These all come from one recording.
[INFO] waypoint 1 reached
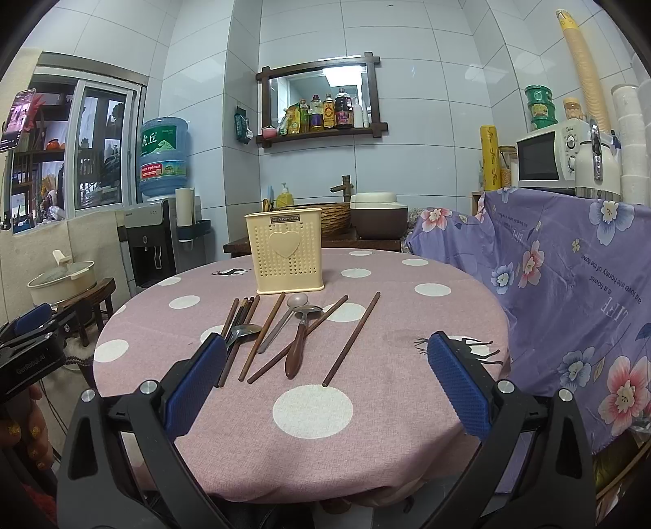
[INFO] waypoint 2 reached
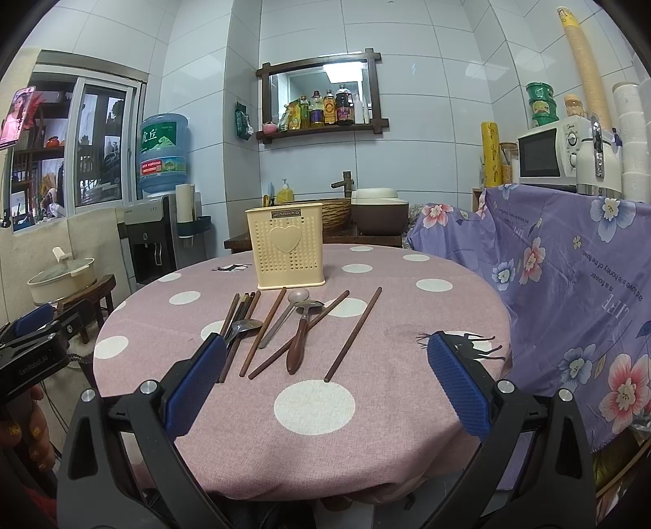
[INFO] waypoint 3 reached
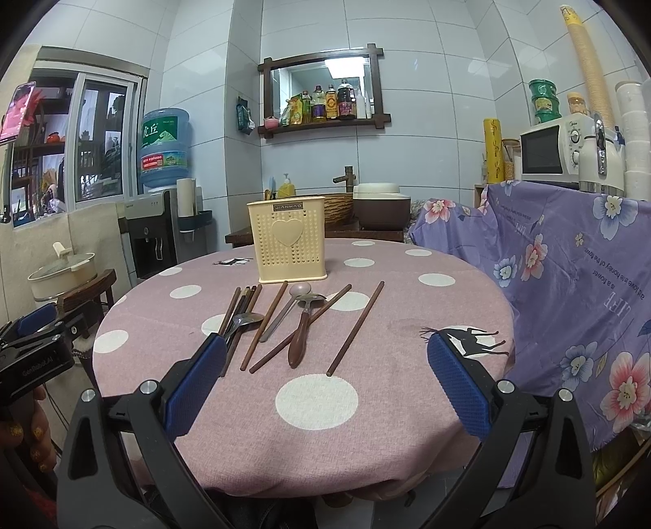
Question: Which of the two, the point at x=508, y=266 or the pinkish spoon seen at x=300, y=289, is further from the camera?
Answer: the point at x=508, y=266

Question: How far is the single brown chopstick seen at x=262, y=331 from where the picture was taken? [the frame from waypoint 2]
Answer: about 31.8 cm

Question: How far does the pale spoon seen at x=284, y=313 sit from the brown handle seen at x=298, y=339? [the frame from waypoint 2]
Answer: about 9.2 cm

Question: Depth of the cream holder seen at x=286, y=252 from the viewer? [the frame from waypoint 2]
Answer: about 46.2 cm

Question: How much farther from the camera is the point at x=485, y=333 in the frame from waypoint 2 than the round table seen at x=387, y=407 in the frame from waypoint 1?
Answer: 7.7 cm

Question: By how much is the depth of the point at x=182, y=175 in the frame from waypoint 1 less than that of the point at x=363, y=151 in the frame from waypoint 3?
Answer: 28.6 cm

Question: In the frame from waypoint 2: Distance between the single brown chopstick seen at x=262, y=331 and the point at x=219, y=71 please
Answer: about 134.0 cm

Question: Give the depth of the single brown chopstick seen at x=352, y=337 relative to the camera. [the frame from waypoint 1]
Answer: about 31.1 cm

